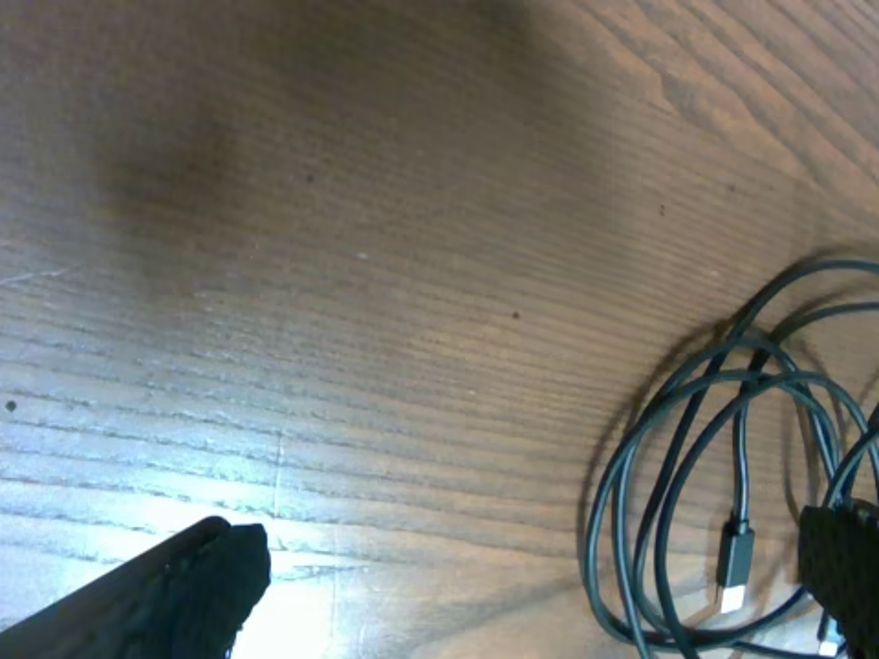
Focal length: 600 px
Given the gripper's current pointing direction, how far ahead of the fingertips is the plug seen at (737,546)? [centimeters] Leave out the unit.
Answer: 12.9
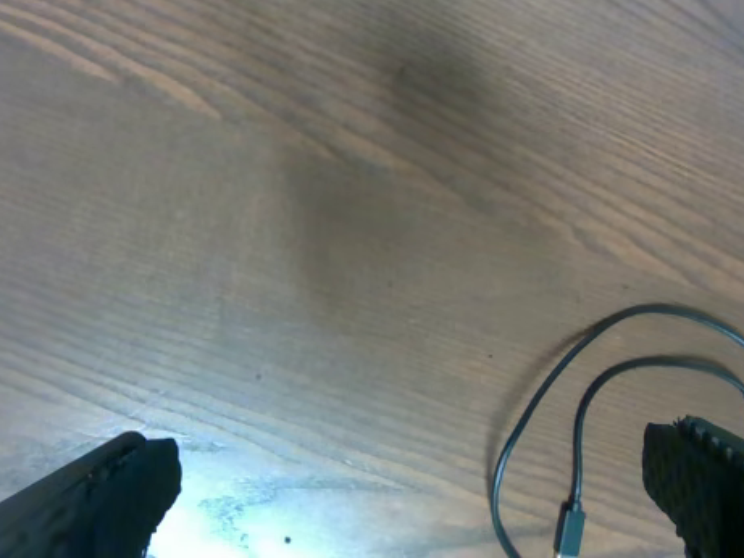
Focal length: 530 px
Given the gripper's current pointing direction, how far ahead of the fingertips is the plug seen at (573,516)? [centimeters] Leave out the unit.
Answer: 15.8
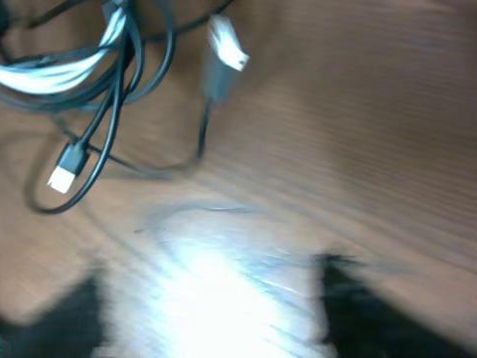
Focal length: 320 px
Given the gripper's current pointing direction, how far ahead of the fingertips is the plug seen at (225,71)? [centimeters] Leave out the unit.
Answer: 21.3
